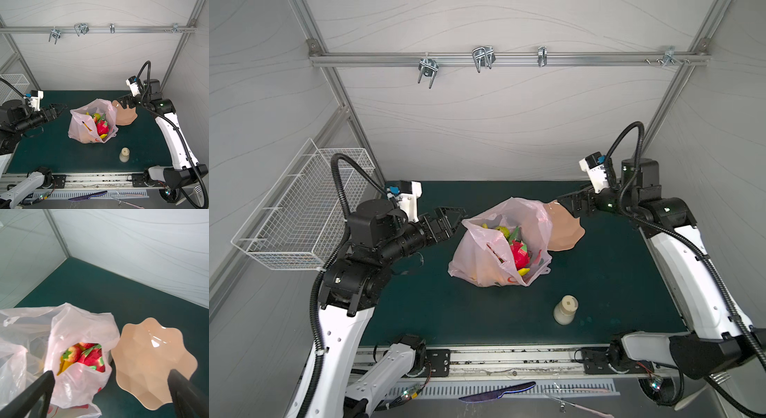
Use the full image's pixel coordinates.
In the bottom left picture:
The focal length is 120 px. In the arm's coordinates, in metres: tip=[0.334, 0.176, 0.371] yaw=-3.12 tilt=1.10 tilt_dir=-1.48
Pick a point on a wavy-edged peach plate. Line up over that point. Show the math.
Wavy-edged peach plate: pixel (152, 362)
Spot straight below the gripper: (122, 398)
Gap right in the image: about 0.112 m
Gap up in the image: about 0.099 m
Image right, in the arm's axes = (cos(yaw), sin(yaw)) = (cos(-3.12), sin(-3.12)) = (-1.000, -0.022)
Image up, in the arm's axes = (-sin(yaw), cos(yaw)) = (0.022, -1.000)
Move = gap right * image right + gap up * image up = 0.112 * (-1.000, -0.022) + 0.099 * (0.022, -1.000) = (-0.110, -0.101) m
Target = tip + move = (0.334, 0.176) + (-0.110, -0.101) = (0.224, 0.075) m
Length of the move = sqrt((-0.110)^2 + (-0.101)^2) = 0.149 m
Already lined up (within 0.02 m)? 0.149 >= 0.02, so no
